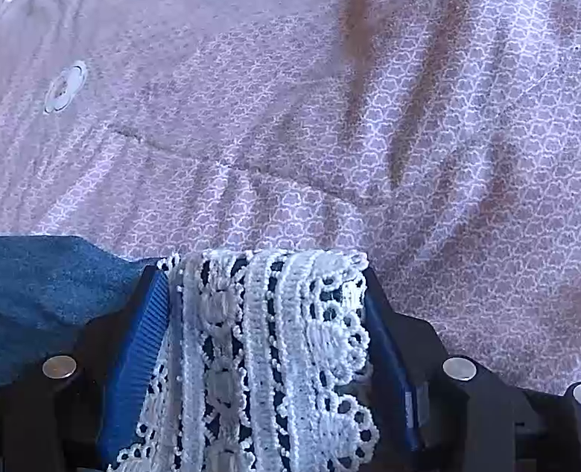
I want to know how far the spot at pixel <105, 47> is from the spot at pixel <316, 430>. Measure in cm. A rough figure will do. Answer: Around 23 centimetres, point to point.
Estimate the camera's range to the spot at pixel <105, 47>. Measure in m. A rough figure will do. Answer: About 0.23 metres.
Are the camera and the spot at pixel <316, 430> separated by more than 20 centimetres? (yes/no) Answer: No.
